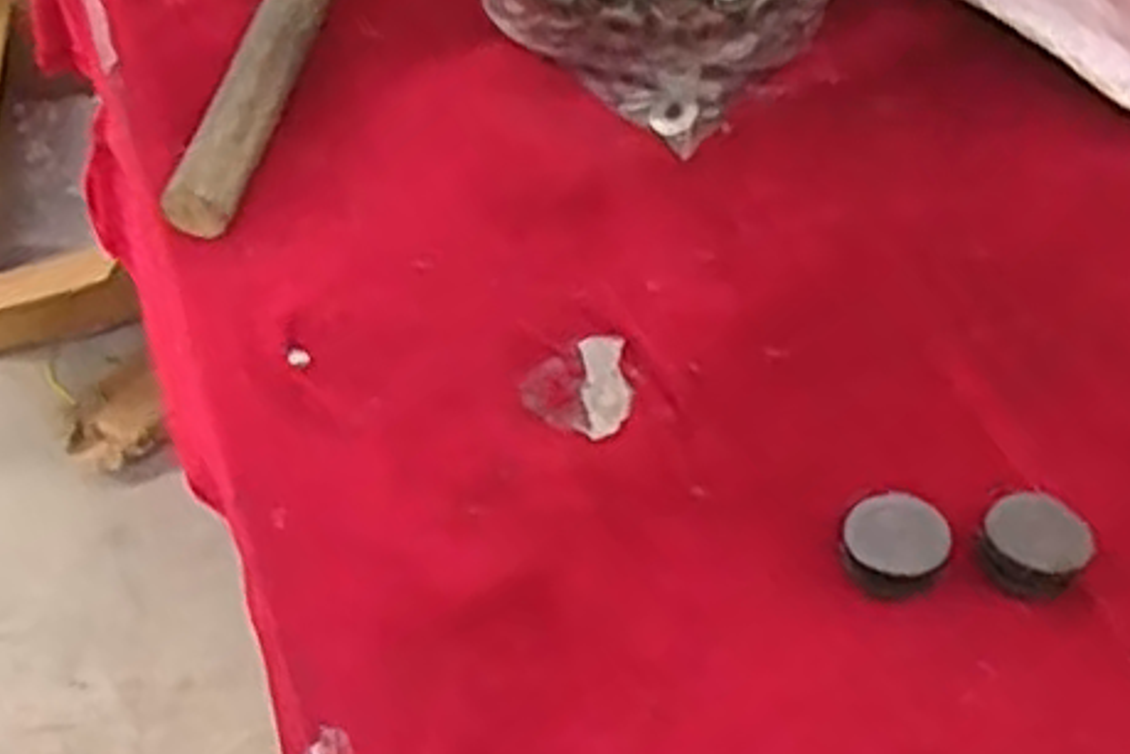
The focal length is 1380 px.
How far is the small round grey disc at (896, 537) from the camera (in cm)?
45.1
